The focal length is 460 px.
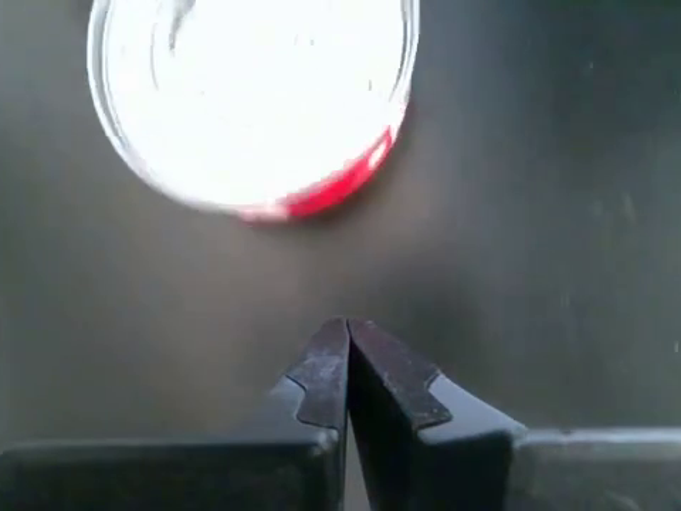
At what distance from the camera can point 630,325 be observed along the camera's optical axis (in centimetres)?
13.4

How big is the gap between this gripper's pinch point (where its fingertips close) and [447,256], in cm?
4.6

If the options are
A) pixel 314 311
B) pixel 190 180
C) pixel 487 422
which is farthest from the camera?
pixel 314 311

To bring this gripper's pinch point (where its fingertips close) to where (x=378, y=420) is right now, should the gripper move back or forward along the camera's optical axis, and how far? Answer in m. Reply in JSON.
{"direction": "back", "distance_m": 0.034}

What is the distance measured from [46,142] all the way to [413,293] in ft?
0.46

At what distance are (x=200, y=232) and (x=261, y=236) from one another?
0.069ft

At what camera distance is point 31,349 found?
0.16 meters

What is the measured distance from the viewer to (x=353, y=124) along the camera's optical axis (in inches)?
4.70

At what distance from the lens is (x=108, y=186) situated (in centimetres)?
15.4

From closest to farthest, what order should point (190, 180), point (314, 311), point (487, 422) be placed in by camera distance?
point (487, 422)
point (190, 180)
point (314, 311)

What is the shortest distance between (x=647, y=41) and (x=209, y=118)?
12.5cm

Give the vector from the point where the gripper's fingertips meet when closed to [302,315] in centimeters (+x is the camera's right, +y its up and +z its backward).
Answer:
(-1.4, 0.0, -3.5)

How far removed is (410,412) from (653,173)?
4.49 inches

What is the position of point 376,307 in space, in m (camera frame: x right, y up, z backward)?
(0.011, -0.016, -0.142)

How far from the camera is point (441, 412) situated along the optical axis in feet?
0.21

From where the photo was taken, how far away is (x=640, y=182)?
0.14 metres

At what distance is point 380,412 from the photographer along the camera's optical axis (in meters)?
0.07

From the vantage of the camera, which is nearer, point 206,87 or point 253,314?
point 206,87

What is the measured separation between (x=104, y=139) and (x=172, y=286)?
5.8 cm

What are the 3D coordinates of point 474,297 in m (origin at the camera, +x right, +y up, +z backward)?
(0.039, -0.012, -0.139)

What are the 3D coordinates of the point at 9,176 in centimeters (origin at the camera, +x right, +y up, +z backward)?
(-12.2, 2.9, -15.9)

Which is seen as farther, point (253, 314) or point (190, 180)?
point (253, 314)

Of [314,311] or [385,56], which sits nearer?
[385,56]

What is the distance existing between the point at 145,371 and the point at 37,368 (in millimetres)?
43

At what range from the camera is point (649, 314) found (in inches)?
5.25

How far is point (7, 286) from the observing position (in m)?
0.16

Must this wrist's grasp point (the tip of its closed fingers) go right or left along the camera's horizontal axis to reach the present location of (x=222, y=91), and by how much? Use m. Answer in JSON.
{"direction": "left", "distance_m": 0.035}
